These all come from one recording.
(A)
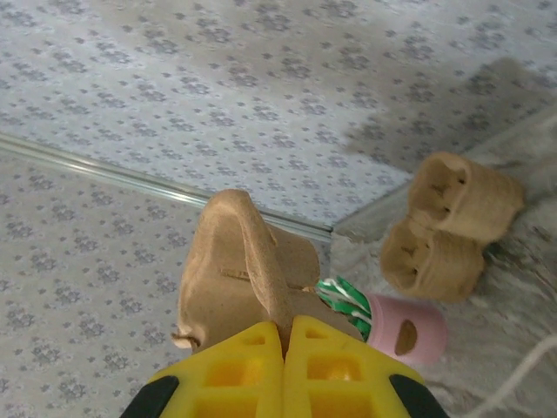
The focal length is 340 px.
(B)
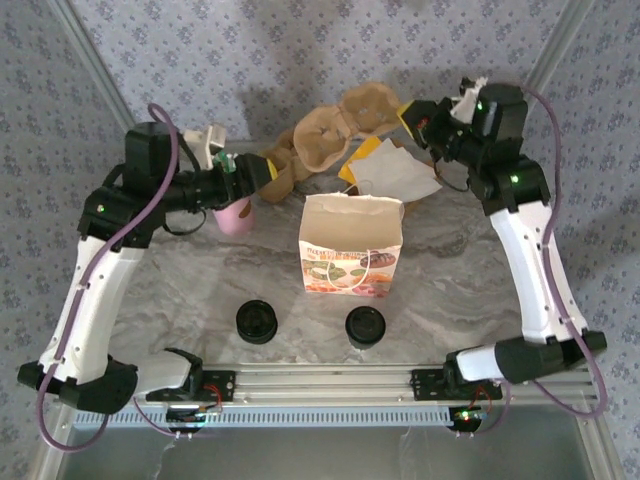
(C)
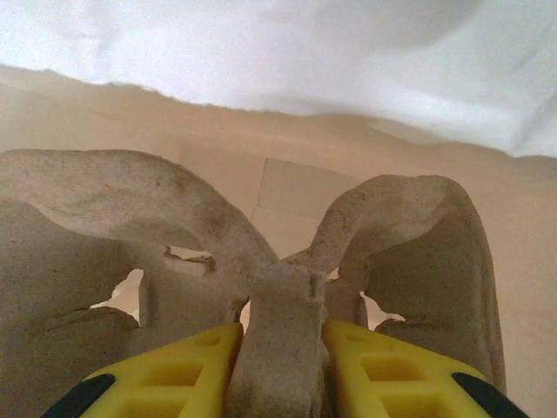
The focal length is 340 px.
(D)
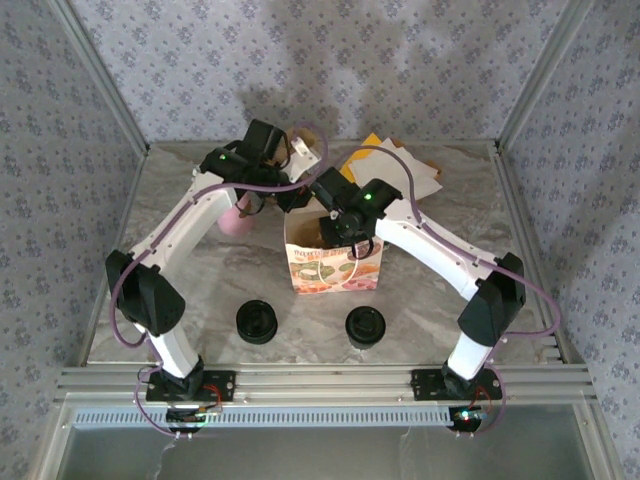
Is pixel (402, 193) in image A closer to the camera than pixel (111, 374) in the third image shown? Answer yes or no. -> No.
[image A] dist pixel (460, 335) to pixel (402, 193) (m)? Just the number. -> 0.327
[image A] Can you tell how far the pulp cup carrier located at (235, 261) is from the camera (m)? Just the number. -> 0.136
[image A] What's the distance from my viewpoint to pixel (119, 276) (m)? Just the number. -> 0.773
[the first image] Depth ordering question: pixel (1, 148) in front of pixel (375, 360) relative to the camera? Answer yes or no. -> No.
